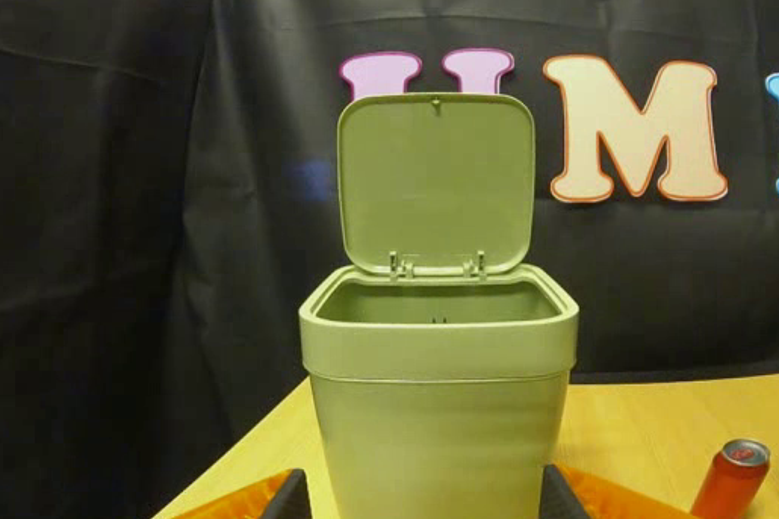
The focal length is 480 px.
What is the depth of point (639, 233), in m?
0.794
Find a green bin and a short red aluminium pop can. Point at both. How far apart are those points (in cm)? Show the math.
Green bin: pixel (457, 492), depth: about 32.2 cm
Short red aluminium pop can: pixel (738, 466), depth: about 32.0 cm
Gap across the image: about 26.1 cm
Depth gap = 32.2 - 32.0 = 0.2 cm
Total distance = sqrt(gap across the image^2 + depth gap^2) = sqrt(26.1^2 + 0.2^2) = 26.1 cm
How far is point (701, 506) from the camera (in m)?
0.352
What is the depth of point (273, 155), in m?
0.872
